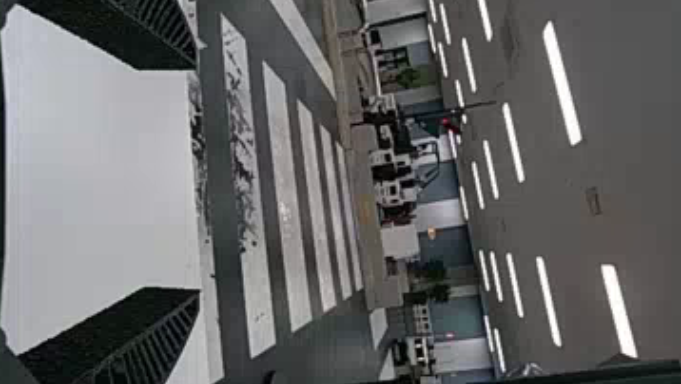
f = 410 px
**Question:** From the camera, how far is pixel (x=402, y=168) in m? Roughly is fine. Leave out the unit.
**Answer:** 10.1

**Question:** camera to pixel (x=322, y=208) longer than camera to pixel (x=244, y=147)?
**Answer:** Yes

**Question:** How far off is pixel (x=670, y=63) from whoever took this picture in m? Roughly is fine. Leave out the unit.
**Answer:** 2.4

**Question:** How far is pixel (x=109, y=236) located from pixel (x=322, y=208) in m? Roughly is fine. Leave out the unit.
**Answer:** 4.2

**Question:** nearer the camera? pixel (x=562, y=31) or pixel (x=109, y=236)
**Answer:** pixel (x=109, y=236)

**Question:** How far away does pixel (x=69, y=265) sit from the point where this was shot in m? Roughly is fine. Leave out the unit.
**Answer:** 0.4

